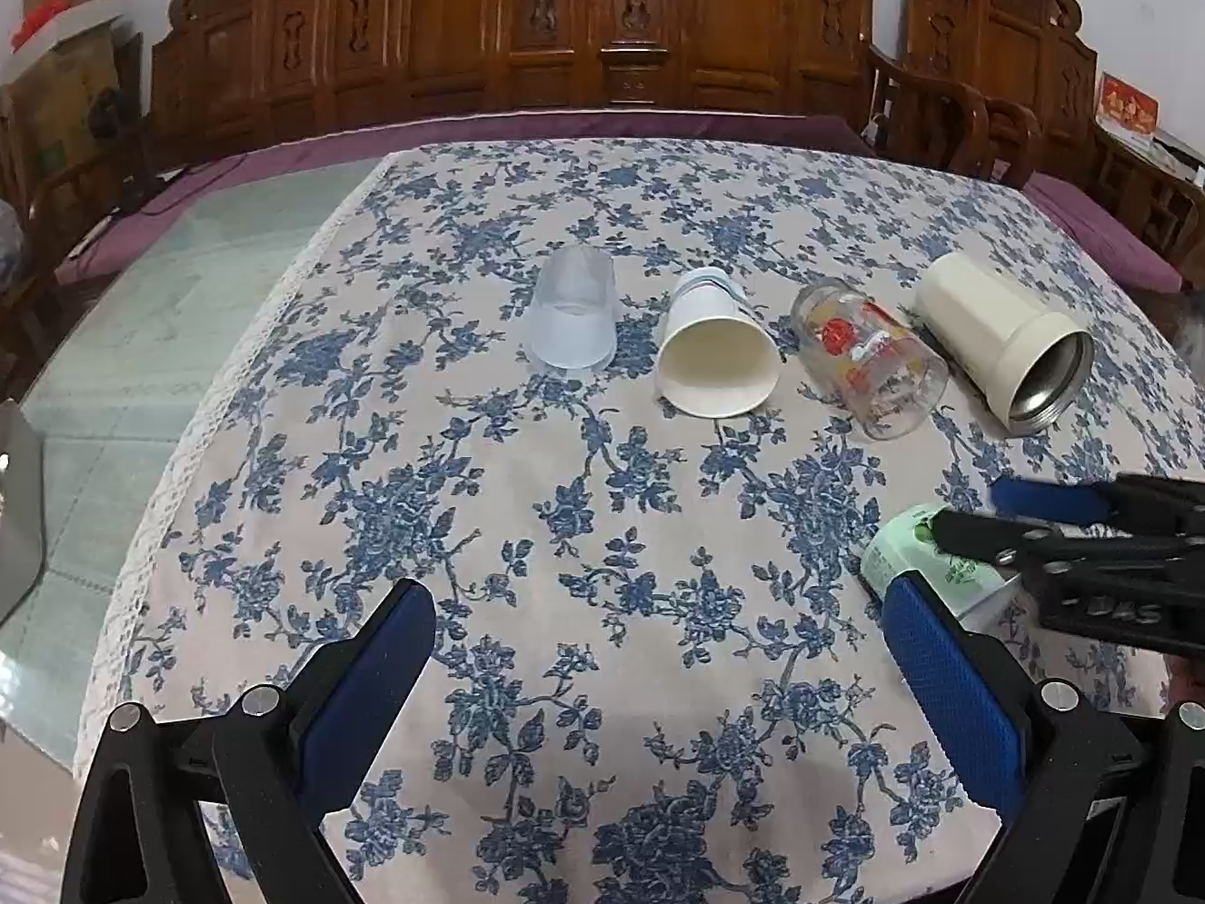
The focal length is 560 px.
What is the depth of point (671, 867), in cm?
16.8
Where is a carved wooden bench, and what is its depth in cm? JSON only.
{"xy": [515, 4], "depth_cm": 104.0}
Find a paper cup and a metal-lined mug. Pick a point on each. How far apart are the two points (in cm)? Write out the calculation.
Paper cup: at (715, 353), depth ≈ 31.2 cm
Metal-lined mug: at (1008, 351), depth ≈ 30.9 cm
Offset in the image plane ≈ 19.4 cm
Depth offset = 31.2 - 30.9 = 0.3 cm
Total distance = √(offset in the image plane² + depth offset²) = √(19.4² + 0.3²) = 19.4 cm
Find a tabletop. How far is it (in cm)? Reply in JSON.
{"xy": [572, 513], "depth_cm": 28.5}
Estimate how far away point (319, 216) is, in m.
0.53
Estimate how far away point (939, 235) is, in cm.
56.0
